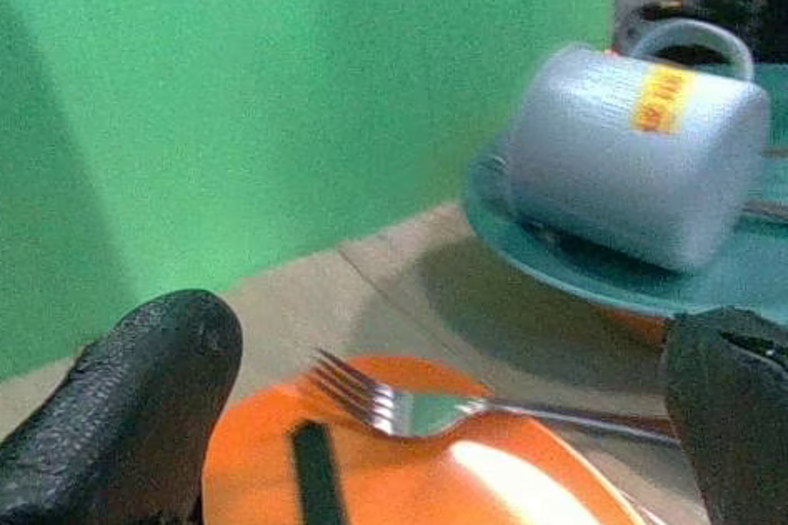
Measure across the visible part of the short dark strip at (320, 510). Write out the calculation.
Actual size: about 1.6 cm
Edge pixels: (301, 513), (344, 507)
Size in the image = sqrt((344 - 301)^2 + (513 - 507)^2) = 43 px
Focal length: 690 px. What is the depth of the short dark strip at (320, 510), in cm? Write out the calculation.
Distance = focal length * actual size / size in the image = 690 * 1.6 / 43 = 25.7 cm
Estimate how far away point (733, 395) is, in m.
0.082
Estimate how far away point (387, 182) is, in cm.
43.9
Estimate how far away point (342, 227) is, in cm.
43.5
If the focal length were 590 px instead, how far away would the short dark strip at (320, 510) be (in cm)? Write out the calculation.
Distance = focal length * actual size / size in the image = 590 * 1.6 / 43 = 22.0 cm
